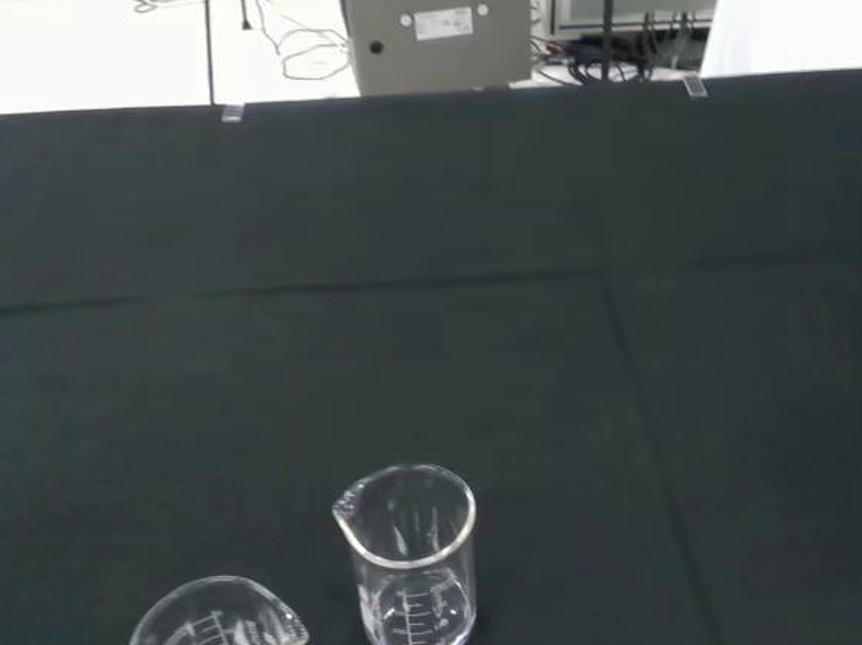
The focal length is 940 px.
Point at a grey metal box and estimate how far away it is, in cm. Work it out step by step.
Location: (427, 33)
Endpoints: (349, 34), (528, 30)
Size in the image = sqrt((528 - 349)**2 + (34 - 30)**2) = 179 px
Physical size ~ 39.0 cm
Distance = focal length * physical size / size in the image = 940 * 39.0 / 179 = 204.8 cm
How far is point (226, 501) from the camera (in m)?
0.601
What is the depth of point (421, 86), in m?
2.098
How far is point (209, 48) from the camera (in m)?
2.509
